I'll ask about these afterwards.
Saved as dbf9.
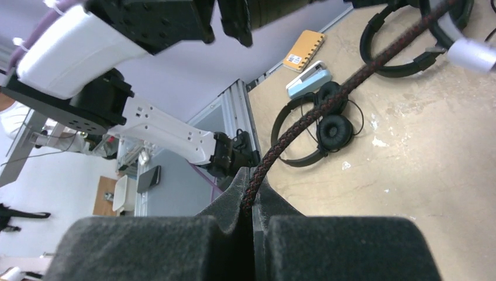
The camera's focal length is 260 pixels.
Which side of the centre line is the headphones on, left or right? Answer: right
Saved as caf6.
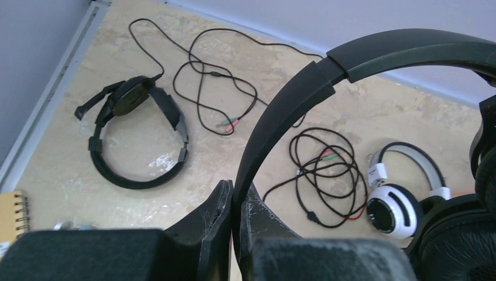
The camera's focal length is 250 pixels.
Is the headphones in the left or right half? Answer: left
